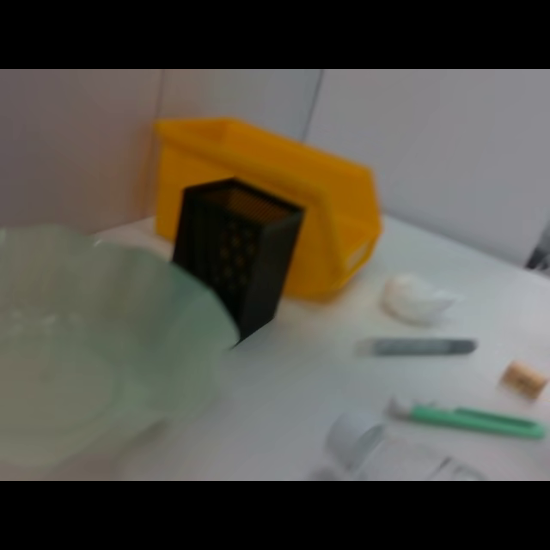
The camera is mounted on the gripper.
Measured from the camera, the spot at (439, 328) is 53.7 cm away.
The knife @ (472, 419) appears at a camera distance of 39.3 cm.
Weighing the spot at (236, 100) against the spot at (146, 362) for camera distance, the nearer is the spot at (146, 362).
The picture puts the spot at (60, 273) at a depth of 38.2 cm.
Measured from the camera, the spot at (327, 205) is 45.0 cm away.
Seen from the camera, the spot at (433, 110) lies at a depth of 79.3 cm.
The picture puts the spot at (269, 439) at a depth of 33.2 cm.
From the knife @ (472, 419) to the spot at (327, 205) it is 20.4 cm.
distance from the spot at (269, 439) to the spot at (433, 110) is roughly 63.3 cm
